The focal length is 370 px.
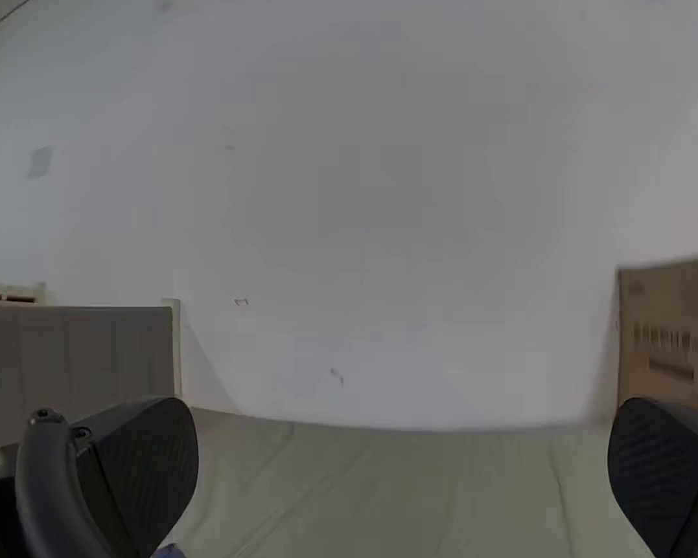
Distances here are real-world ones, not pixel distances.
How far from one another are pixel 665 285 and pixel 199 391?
1.490 metres

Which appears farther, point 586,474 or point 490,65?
point 490,65

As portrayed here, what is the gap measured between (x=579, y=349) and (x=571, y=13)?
1.330 m

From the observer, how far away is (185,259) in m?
1.260

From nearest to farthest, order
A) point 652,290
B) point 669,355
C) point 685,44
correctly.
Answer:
point 669,355 < point 652,290 < point 685,44

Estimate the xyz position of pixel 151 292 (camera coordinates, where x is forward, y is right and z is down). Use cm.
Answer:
(127.8, -74.1, 7.0)

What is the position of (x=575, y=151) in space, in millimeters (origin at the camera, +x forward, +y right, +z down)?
(1045, 771, -425)

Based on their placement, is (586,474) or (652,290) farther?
(652,290)

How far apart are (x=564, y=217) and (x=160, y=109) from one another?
5.297 feet

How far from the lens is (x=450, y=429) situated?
1.085 meters

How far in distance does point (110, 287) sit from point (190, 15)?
125.9 centimetres

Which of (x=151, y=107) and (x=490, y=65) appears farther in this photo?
(x=151, y=107)

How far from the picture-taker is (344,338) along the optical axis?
45.49 inches

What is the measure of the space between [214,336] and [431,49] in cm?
128.5

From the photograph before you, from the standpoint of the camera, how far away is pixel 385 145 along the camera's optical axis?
45.57 inches

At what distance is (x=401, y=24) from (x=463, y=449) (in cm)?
147.2

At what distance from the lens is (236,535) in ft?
1.684

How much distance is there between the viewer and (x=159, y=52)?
4.408 feet

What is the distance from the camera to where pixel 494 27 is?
1.096 m

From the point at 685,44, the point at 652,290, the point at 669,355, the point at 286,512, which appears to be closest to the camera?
the point at 286,512

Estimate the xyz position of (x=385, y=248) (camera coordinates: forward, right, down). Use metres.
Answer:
(1.147, 0.115, -0.096)

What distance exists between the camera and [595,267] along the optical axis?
1.027 m

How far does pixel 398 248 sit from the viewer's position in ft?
3.742
